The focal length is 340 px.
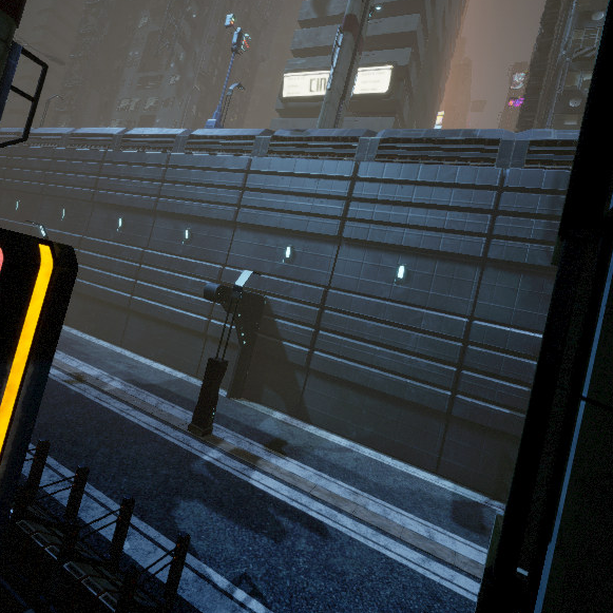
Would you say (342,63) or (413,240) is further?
(342,63)

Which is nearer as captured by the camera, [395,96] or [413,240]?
[413,240]

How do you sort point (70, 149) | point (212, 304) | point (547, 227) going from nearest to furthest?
point (547, 227), point (212, 304), point (70, 149)

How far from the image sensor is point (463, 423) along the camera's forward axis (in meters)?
12.4

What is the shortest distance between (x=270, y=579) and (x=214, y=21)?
55.5m

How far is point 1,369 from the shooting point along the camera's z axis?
2.54 m

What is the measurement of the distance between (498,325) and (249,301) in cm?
1013

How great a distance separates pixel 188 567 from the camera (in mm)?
6103

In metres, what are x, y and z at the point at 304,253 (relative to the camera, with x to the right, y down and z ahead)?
(-0.08, -2.52, 15.94)

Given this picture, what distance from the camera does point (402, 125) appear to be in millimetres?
30005

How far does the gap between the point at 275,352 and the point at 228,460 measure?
244 inches

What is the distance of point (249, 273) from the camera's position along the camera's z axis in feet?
38.4

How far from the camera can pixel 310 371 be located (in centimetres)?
1515

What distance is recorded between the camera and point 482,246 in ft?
41.1

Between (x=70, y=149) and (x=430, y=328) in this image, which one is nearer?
(x=430, y=328)

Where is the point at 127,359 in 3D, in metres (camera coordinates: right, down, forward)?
(-9.38, 2.74, 18.18)

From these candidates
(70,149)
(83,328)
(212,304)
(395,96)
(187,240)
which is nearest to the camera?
(212,304)

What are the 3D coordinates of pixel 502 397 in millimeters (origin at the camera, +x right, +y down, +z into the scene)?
(6940, 3188, 11767)

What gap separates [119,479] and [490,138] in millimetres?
16828

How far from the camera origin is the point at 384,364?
536 inches

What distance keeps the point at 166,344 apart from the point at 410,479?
45.7 ft

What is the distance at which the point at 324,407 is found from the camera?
14716 millimetres

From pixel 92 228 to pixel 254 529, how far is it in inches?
885
